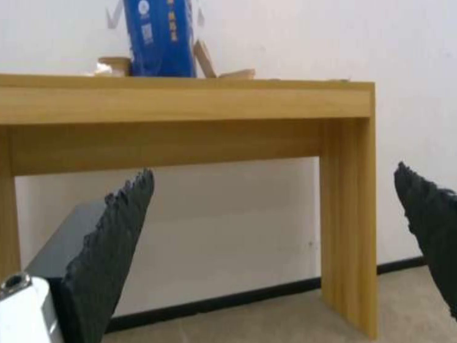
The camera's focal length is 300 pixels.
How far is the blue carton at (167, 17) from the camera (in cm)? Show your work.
Physical span: about 21.0 cm
Edges: (126, 22), (191, 15)
Span in pixels = sqrt((191 - 126)^2 + (22 - 15)^2) = 65 px
Distance = focal length * physical span / span in pixels = 300 * 21.0 / 65 = 96.9 cm
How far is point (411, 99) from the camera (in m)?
1.759
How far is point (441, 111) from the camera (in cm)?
183.7
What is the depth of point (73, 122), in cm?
89.7
